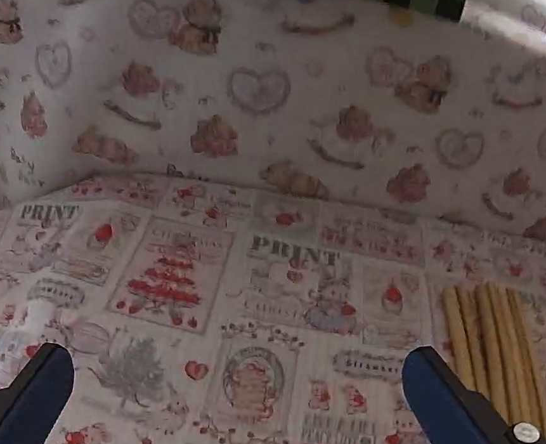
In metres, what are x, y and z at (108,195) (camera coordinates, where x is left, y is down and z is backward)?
(0.112, -0.019, -0.250)

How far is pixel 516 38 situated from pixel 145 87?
231mm

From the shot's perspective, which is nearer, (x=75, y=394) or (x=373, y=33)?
(x=75, y=394)

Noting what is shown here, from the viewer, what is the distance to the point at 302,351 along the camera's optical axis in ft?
0.61

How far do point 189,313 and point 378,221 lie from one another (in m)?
0.14

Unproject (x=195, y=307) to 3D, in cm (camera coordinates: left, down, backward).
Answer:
(4.0, 4.5, -19.7)

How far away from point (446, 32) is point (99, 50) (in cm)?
20.0

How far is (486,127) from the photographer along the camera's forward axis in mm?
221

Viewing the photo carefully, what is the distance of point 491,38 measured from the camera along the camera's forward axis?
18.1cm

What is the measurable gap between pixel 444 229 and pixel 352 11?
0.551 feet

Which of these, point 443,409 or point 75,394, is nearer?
point 443,409

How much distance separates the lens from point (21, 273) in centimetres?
20.7

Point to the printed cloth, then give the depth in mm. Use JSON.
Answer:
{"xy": [237, 318], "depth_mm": 196}

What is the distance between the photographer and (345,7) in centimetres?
18.1

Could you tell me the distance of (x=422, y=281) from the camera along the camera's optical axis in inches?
9.17

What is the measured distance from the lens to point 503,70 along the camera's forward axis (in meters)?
0.19

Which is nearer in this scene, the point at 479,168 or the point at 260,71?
the point at 260,71

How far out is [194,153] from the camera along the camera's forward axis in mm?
252
